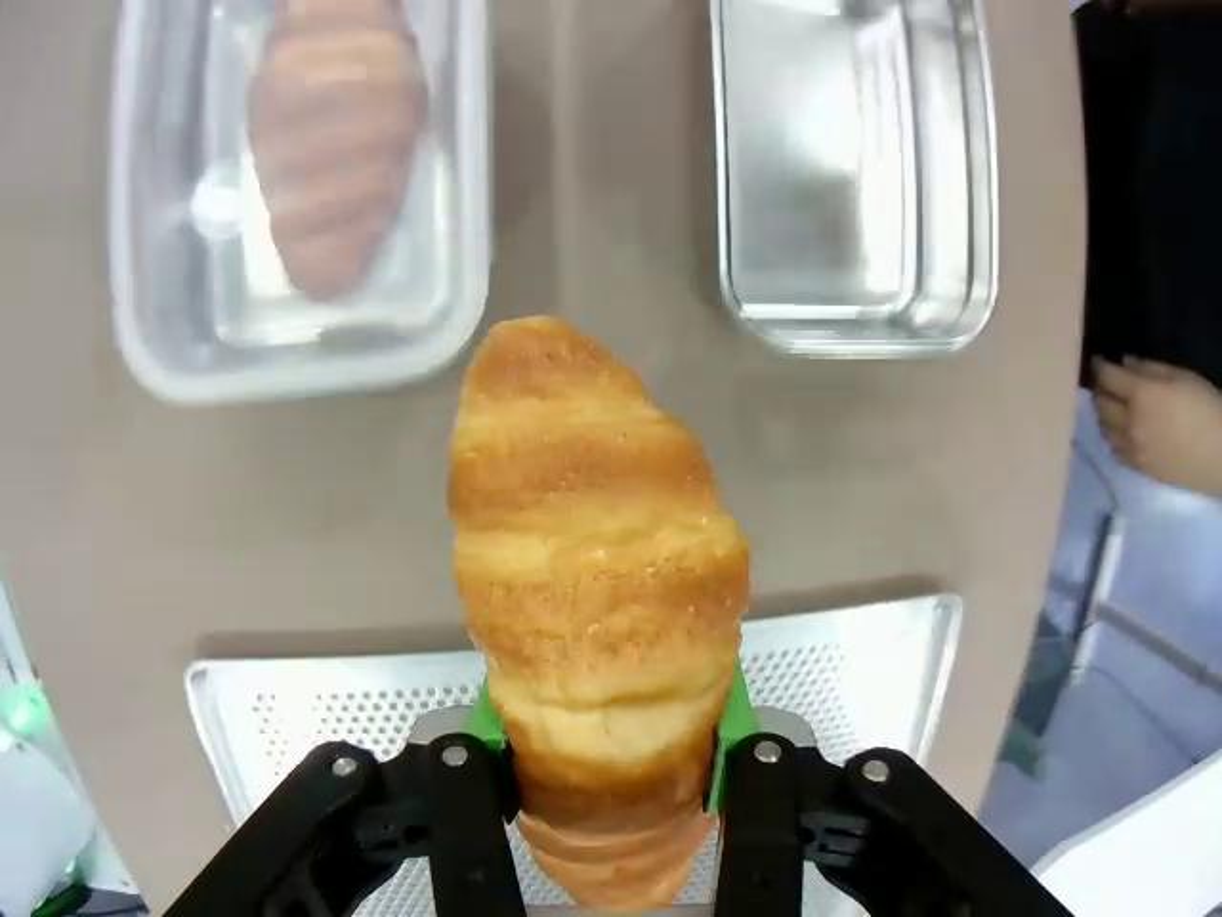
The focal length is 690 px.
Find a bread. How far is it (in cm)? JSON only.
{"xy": [594, 612], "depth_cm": 10.1}
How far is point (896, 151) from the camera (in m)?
0.281
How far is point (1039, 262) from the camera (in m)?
0.313
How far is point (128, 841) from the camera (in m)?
0.310
